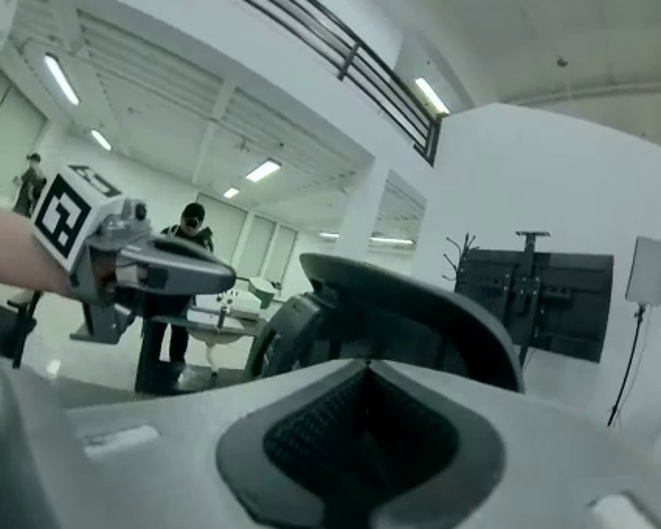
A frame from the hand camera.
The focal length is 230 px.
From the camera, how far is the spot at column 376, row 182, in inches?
roughly 81.4 in
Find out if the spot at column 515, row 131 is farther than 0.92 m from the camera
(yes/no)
yes
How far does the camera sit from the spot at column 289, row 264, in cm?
roughly 589.8 cm
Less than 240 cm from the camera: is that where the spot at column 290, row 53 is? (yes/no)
yes
